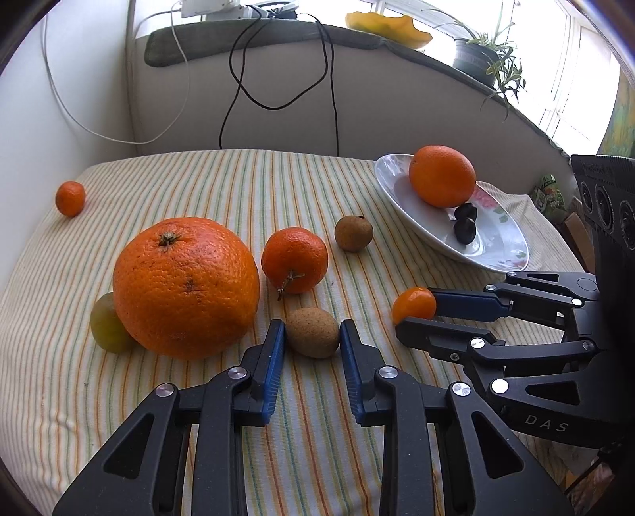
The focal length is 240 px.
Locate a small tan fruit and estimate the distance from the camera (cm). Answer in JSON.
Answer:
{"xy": [312, 332], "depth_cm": 10.8}

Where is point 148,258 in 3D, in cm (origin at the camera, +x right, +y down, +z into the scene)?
(-6.3, -0.2, 7.8)

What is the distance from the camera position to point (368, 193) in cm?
23.0

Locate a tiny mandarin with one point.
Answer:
(70, 197)

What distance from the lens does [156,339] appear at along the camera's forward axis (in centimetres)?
7.7

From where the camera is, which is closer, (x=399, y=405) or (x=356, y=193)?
(x=399, y=405)

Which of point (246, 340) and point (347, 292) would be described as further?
point (347, 292)

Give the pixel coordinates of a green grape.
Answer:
[105, 328]

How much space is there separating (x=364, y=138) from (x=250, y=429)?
506 mm

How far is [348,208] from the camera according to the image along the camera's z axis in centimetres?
20.7

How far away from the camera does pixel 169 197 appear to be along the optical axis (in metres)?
0.184

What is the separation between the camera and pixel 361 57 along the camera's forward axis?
0.309 m

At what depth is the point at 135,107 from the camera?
29.6 cm

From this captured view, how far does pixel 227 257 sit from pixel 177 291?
26 millimetres

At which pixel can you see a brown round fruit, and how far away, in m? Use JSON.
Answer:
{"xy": [353, 233], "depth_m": 0.160}

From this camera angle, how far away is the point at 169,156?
23.3cm

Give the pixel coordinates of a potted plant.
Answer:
[476,56]

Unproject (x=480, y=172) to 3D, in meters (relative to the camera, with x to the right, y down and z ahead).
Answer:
(0.464, -0.253, 0.524)

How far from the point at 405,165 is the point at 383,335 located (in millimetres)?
193

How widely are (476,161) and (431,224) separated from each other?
491 millimetres

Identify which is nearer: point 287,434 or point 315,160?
point 287,434

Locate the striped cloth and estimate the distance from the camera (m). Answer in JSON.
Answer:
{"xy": [246, 187], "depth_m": 0.204}

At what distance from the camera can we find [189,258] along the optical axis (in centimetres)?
8.4
